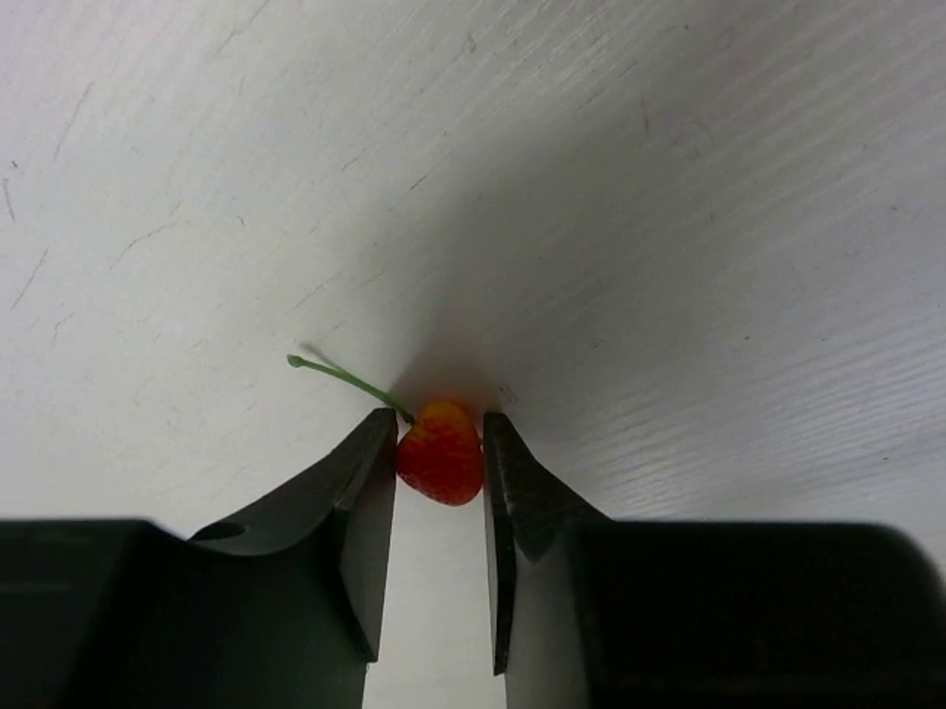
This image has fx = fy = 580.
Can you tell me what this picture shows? A dark two-fingered gripper is holding a small red cherry with a green stem, against a pale, scratched surface.
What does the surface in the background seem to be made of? It looks like wood painted white, with faint grain lines and small scratches.
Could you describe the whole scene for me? Two dark gripper fingers reach in from the bottom of the view and meet around a small red and orange cherry, whose thin green stem points up and to the left. Behind it is a plain whitish surface with fine lines and scuffs, and a soft shadow spreads across it above the gripper. Nothing else is resting on the surface.
